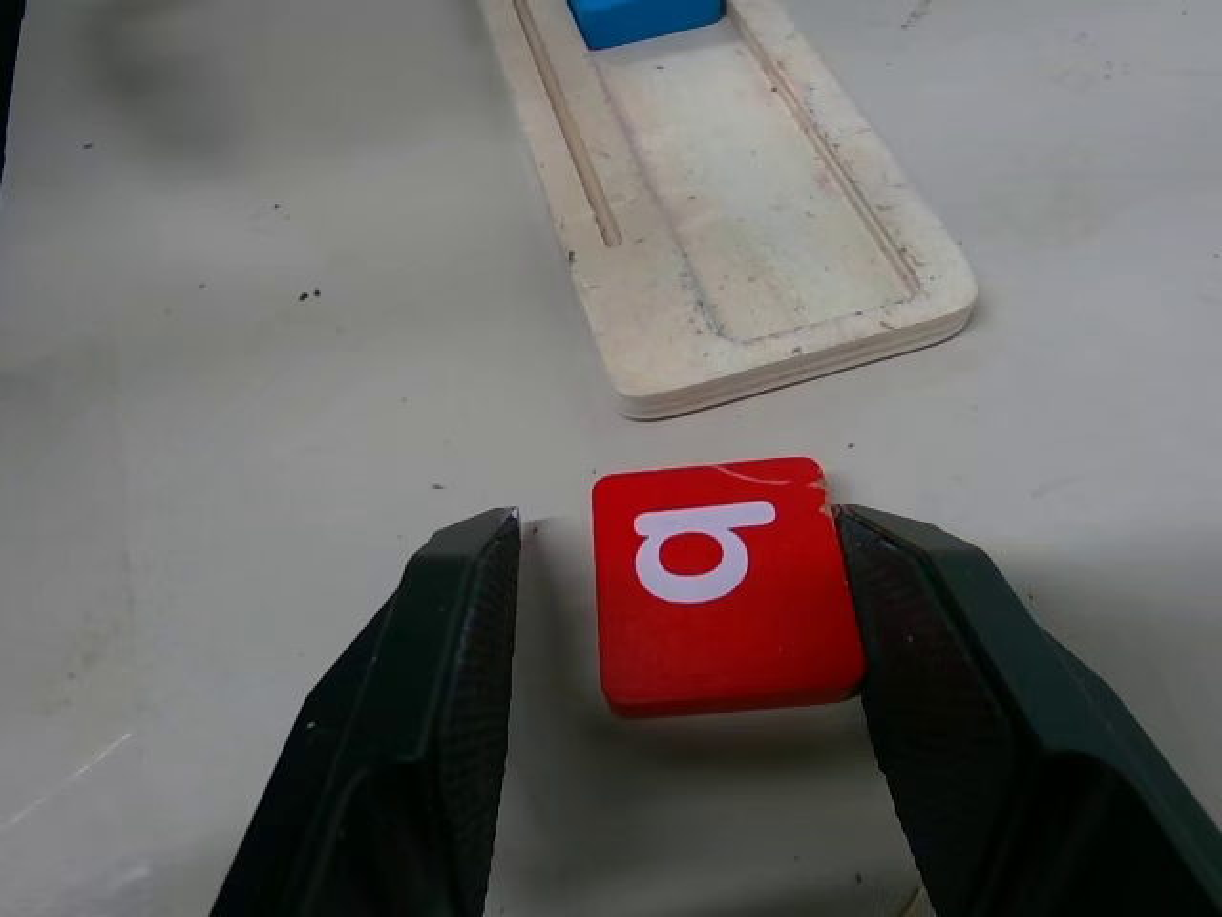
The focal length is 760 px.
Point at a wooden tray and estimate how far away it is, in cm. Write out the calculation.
Location: (737, 211)
Endpoints: (552, 221), (867, 121)
Span in pixels = √((867 - 552)² + (221 - 121)²) = 330 px
Real span ≈ 6.2 cm
Depth = focal length × real span / span in pixels = 760 × 6.2 / 330 = 14.3 cm
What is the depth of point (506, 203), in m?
0.149
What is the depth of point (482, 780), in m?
0.075
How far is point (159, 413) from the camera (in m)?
0.130
